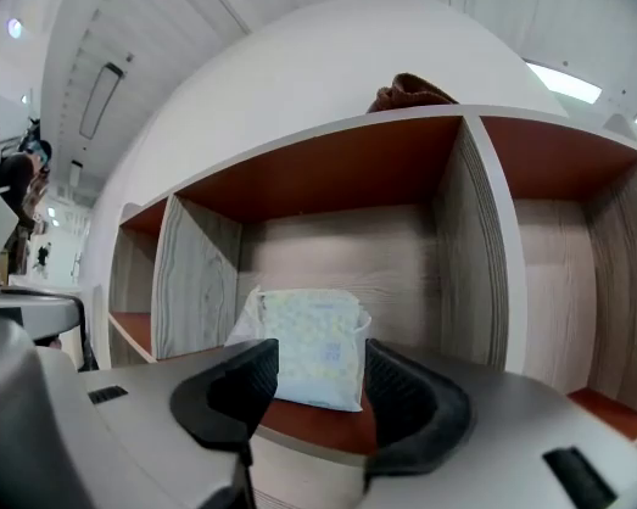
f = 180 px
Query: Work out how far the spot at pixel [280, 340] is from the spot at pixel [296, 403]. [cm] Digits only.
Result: 5.8
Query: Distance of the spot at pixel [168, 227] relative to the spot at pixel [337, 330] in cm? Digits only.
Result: 22.4
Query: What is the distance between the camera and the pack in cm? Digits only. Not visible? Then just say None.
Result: 13.3
